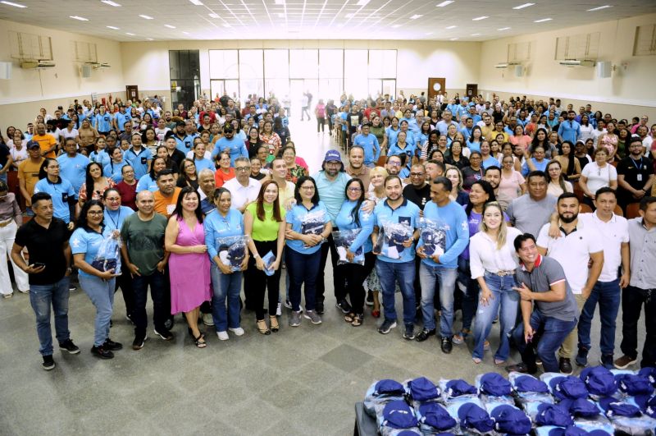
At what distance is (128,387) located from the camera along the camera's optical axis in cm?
404

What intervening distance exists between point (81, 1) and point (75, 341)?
11428 millimetres

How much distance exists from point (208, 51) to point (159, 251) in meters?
25.9

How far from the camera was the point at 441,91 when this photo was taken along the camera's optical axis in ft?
94.9

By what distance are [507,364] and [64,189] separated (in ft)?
18.3

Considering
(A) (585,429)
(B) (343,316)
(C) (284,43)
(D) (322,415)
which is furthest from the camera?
(C) (284,43)

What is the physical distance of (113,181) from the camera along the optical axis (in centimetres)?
681

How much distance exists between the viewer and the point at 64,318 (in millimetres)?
4465

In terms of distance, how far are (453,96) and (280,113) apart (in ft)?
58.5

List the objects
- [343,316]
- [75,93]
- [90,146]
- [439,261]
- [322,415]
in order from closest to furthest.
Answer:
[322,415]
[439,261]
[343,316]
[90,146]
[75,93]

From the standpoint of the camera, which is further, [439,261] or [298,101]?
[298,101]

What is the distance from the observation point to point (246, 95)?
28.9 metres

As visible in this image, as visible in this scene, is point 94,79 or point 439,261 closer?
point 439,261

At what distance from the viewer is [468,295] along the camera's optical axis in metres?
4.67

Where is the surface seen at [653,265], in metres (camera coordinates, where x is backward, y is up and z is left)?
(-4.00, -0.40, -2.77)

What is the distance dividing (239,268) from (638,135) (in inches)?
389

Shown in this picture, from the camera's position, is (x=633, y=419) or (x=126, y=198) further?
(x=126, y=198)

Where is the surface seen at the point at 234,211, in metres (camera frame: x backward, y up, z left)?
(-4.62, 0.06, 0.91)

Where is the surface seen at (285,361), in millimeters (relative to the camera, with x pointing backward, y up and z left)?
(-4445, -1354, 398)

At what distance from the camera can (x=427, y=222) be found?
447 centimetres

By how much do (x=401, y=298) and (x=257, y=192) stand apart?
2.20m

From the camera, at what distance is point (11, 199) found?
18.4ft

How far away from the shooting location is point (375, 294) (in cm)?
534
